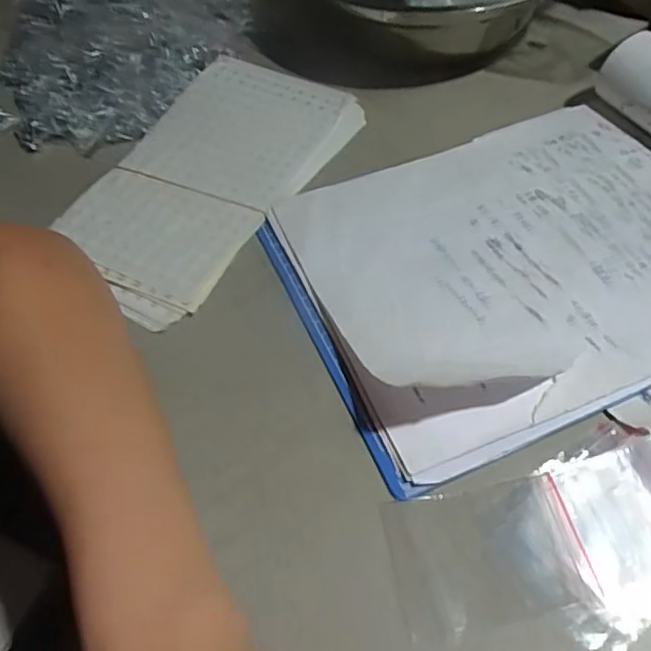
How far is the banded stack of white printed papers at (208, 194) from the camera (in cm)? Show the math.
Edges: (343, 90), (122, 313)
Physical span ≈ 23.2 cm
Span in pixels = √((343 − 122)² + (313 − 90)²) = 314 px
Focal length ≈ 620 px
Distance from the camera = focal length × physical span ÷ span in pixels = 620 × 23.2 ÷ 314 = 45.8 cm
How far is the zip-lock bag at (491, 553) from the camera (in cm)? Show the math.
Edges: (393, 569), (593, 569)
Physical span ≈ 9.3 cm
Span in pixels = 593 − 393 = 200 px
Distance from the camera = focal length × physical span ÷ span in pixels = 620 × 9.3 ÷ 200 = 28.8 cm
